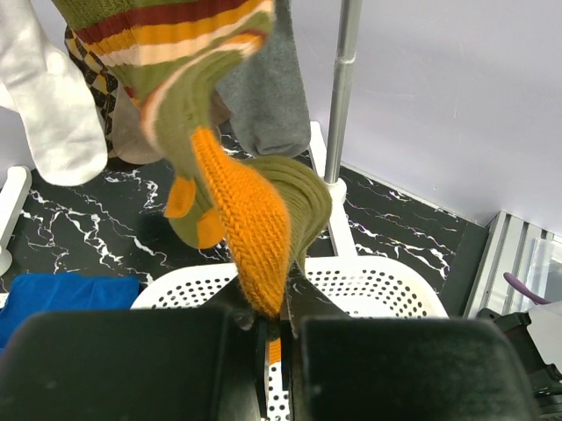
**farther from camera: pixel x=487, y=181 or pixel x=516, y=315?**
pixel x=487, y=181

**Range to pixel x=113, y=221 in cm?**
approximately 55.3 centimeters

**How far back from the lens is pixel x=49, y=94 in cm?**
approximately 35.9 centimeters

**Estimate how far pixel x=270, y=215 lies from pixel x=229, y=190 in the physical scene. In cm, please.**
approximately 1.2 centimeters

